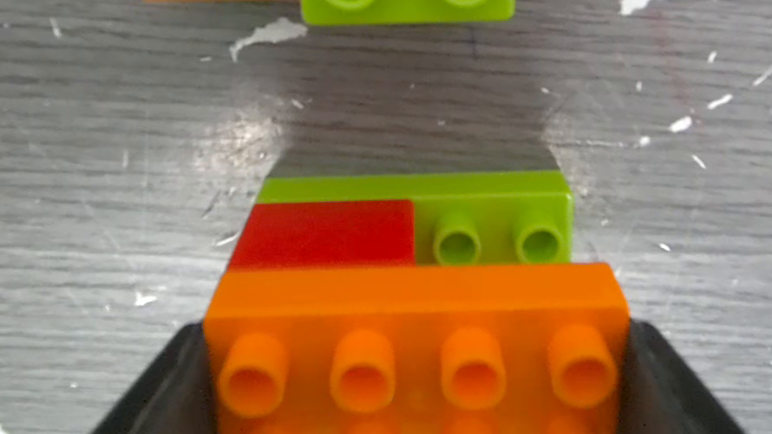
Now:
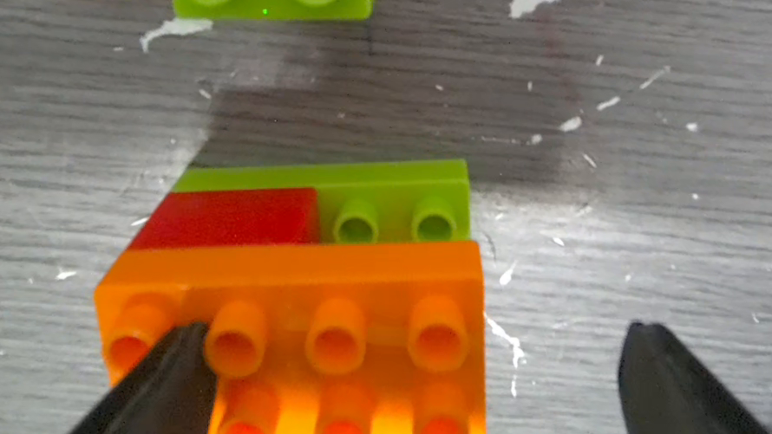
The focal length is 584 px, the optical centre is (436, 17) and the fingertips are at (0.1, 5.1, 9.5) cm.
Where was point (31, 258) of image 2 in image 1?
[108, 284]
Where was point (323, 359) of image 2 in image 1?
[460, 394]
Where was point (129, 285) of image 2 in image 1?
[235, 312]
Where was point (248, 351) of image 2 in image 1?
[378, 385]
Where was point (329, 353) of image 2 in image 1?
[466, 388]
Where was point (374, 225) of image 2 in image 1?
[477, 240]
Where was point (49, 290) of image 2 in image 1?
[127, 317]
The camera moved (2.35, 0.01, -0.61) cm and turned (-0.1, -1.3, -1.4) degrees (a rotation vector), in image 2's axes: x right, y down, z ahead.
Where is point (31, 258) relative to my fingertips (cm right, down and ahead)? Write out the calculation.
Same point in image 1: (108, 284)
Lens distortion: small
With the camera's turn undone = (108, 284) rotated by (0.1, 1.3, 1.4) degrees = (119, 272)
Disparity in x = 119 - 31 = 88 px
Pixels from centre = 119 - 436 = -317 px
Depth = (focal length * move right - pixels from centre * move ahead) / disparity = (584 * 2.35 - (-317) * (-0.61)) / 88 = (1372.4 - 193.37) / 88 = 1179.03 / 88 = 13.4 cm
Right of the camera ≈ -9.3 cm
Down from the camera ≈ 5.2 cm
Offset = (right, down, depth) - fingertips = (-9.3, 5.2, 13.4) - (0.1, 5.1, 9.5) = (-9.4, 0.1, 3.9) cm
Between the fingers? no
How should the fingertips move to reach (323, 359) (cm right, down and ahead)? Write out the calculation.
Same point in image 1: (460, 394)
Lens distortion: small
With the camera's turn undone = (460, 394) rotated by (0.1, 1.3, 1.4) degrees = (464, 394)
Disparity in x = 464 - 323 = 141 px
Pixels from centre = 464 - 436 = 28 px
Depth = (focal length * move right - pixels from centre * move ahead) / disparity = (584 * 2.35 - 28 * (-0.61)) / 141 = (1372.4 - (-17.08)) / 141 = 1389.48 / 141 = 9.9 cm
Right of the camera ≈ -1.9 cm
Down from the camera ≈ 5.4 cm
Offset = (right, down, depth) - fingertips = (-1.9, 5.4, 9.9) - (0.1, 5.1, 9.5) = (-2.0, 0.3, 0.4) cm
Between the fingers? yes
